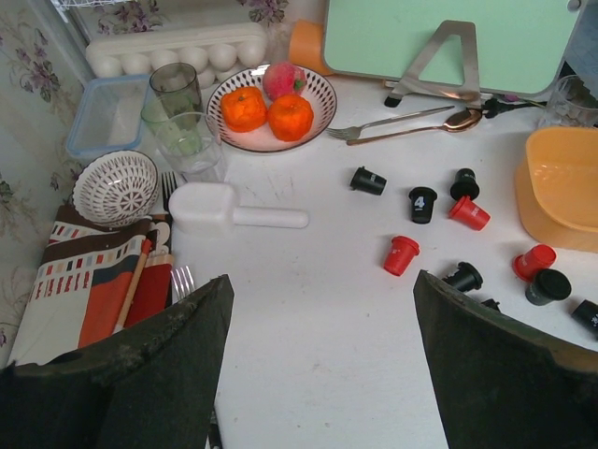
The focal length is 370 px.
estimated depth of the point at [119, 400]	6.5 centimetres
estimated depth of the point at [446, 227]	48.1 centimetres
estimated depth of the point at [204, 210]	46.9 centimetres
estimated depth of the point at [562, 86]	53.7 centimetres
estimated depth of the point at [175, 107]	56.1 centimetres
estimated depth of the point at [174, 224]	50.9 centimetres
